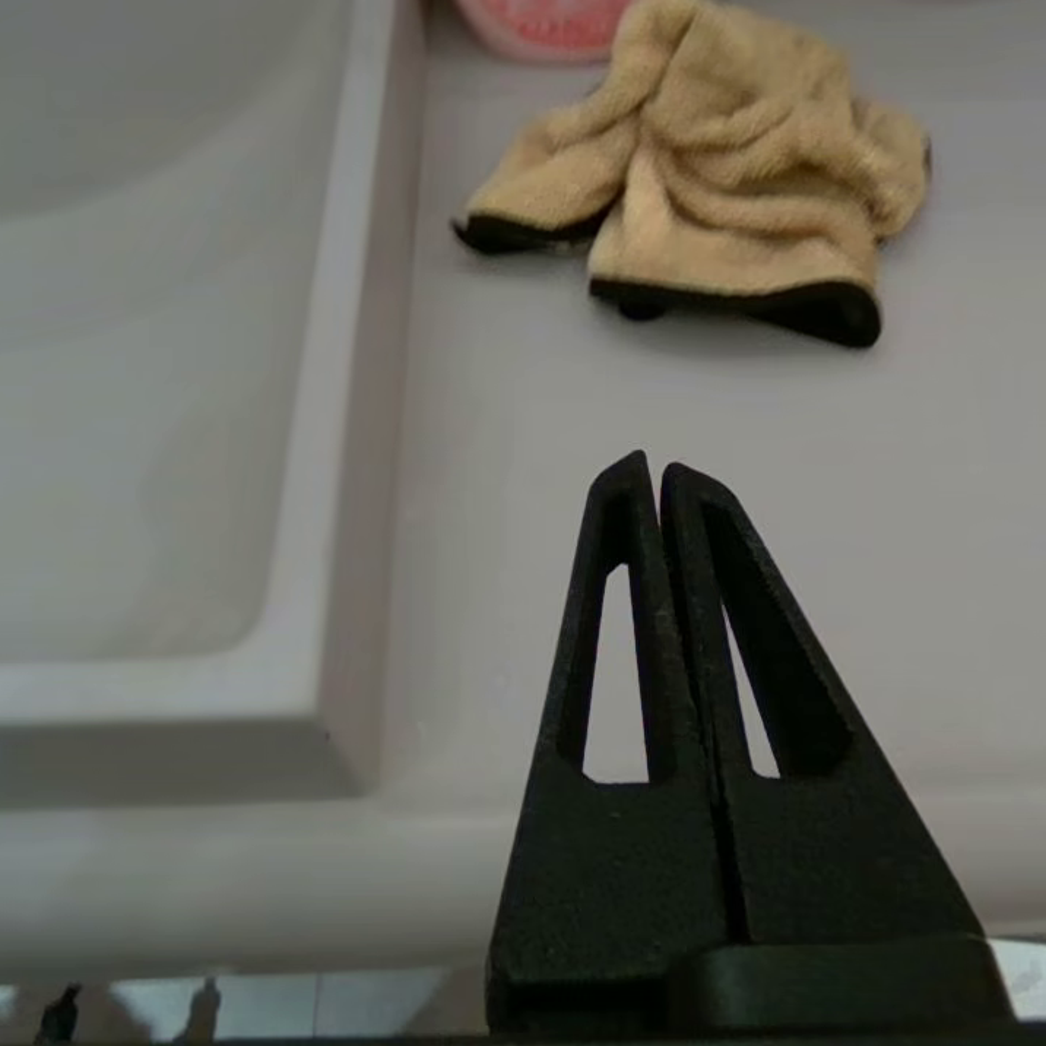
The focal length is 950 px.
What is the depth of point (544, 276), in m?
0.362
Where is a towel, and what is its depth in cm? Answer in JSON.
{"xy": [716, 180], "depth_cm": 33.2}
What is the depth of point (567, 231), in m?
0.359
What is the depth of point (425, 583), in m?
0.295
